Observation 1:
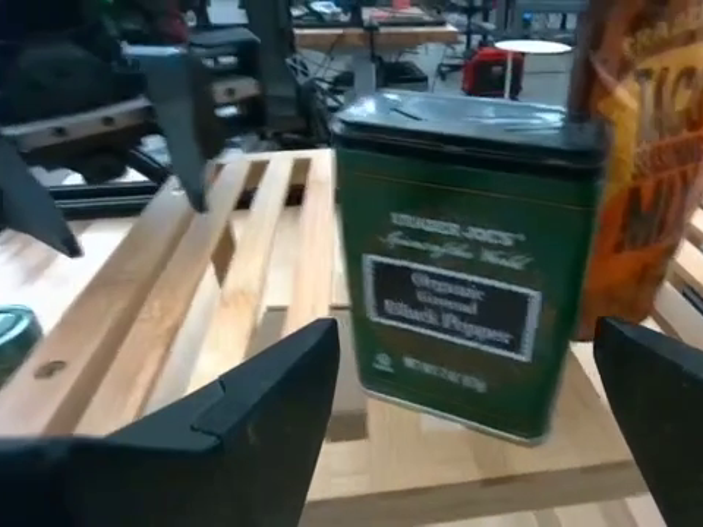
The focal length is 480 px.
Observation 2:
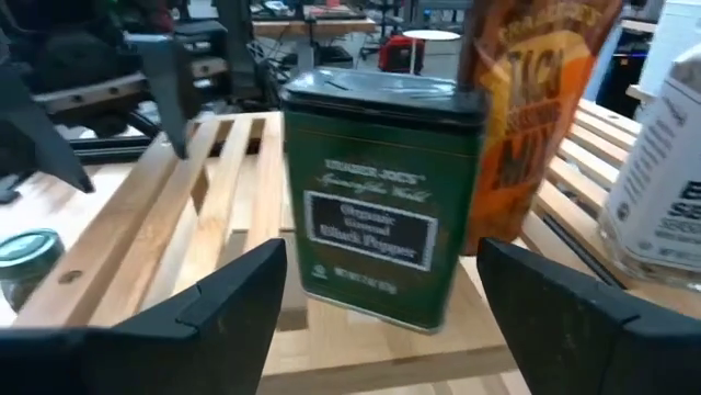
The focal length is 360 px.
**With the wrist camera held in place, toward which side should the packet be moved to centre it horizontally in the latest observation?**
Left

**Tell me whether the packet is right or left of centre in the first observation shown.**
Right

